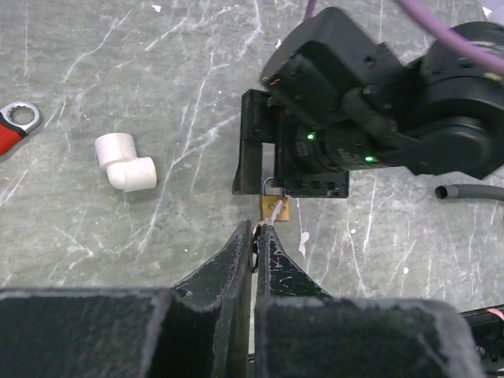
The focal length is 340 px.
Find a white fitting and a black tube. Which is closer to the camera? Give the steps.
White fitting: at (131, 169), depth ≈ 34.0 cm
Black tube: at (465, 190), depth ≈ 57.9 cm
Depths: 34.0 < 57.9
Answer: white fitting
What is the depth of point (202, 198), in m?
0.399
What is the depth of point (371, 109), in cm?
21.3
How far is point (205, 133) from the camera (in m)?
0.423
